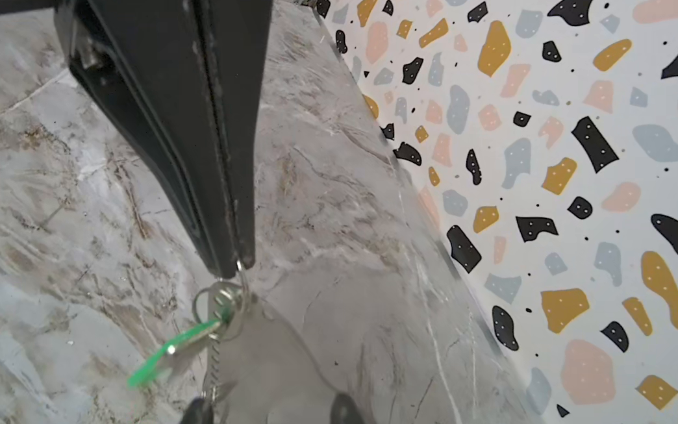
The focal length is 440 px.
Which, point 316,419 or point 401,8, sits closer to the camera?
point 316,419

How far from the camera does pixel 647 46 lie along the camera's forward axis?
1.525 ft

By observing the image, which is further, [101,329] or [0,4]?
[101,329]

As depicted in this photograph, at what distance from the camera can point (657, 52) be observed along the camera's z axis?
18.13 inches

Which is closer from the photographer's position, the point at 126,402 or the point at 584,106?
the point at 126,402

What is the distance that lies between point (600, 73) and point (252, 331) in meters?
0.432

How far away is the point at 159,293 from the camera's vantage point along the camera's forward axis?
353 mm

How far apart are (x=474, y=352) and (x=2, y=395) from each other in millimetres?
450

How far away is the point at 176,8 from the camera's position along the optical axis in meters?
0.085

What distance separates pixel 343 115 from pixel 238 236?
0.553 meters

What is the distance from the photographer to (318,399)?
0.389m

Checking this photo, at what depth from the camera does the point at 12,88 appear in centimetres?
36.7

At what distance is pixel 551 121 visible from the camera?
534 mm

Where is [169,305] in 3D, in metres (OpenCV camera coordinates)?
(-0.143, 0.072, 0.354)

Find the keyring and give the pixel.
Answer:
[226,310]

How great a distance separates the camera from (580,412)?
0.531 metres

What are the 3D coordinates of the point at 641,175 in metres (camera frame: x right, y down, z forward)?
(0.289, -0.037, 0.477)

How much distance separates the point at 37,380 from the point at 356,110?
0.527 m
